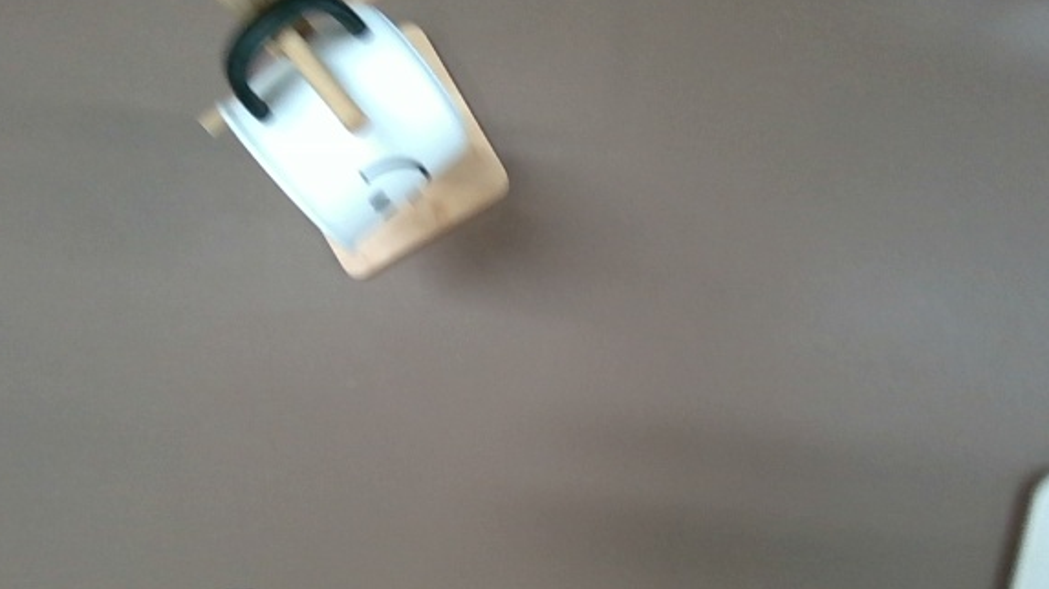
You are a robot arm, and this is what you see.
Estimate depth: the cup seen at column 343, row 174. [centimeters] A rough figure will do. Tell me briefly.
Measured from the camera, the cup seen at column 343, row 174 is 33 centimeters away.
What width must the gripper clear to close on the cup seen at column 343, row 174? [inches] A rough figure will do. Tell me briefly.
The cup seen at column 343, row 174 has a width of 4 inches.
